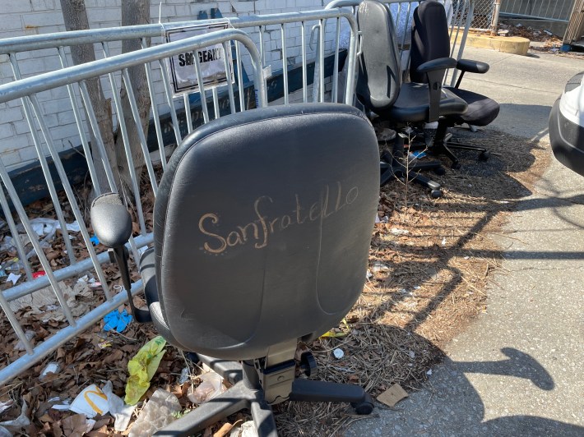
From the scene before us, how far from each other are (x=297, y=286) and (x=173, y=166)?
483 mm

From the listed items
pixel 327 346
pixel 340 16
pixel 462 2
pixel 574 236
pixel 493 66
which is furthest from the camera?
pixel 493 66

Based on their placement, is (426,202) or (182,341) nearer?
(182,341)

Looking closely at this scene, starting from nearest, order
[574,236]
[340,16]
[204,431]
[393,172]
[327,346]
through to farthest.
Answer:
[204,431], [327,346], [340,16], [574,236], [393,172]

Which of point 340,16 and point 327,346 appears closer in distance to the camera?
point 327,346

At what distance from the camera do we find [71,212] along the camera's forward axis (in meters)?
3.39

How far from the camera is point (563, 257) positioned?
2.96m

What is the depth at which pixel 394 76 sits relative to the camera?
331 cm

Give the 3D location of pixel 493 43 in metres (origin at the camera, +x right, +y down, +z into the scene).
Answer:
(4.43, -3.83, 9.21)

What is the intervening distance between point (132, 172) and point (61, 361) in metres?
1.06

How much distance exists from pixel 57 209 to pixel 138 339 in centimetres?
87

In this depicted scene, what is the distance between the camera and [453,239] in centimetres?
316

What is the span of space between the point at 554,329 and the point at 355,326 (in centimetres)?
112

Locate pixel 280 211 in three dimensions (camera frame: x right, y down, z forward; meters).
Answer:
(-0.03, -0.02, 0.99)

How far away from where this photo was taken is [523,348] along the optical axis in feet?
7.34

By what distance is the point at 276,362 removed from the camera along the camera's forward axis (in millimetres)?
1471

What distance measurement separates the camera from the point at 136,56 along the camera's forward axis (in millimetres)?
1686

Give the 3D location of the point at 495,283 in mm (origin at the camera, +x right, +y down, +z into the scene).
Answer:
(1315, 422, 2713)

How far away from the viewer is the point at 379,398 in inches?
77.7

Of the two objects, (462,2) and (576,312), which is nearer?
(576,312)

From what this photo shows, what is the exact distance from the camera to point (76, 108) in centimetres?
185

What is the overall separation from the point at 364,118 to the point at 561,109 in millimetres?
2970

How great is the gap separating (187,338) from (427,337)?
1.57 meters
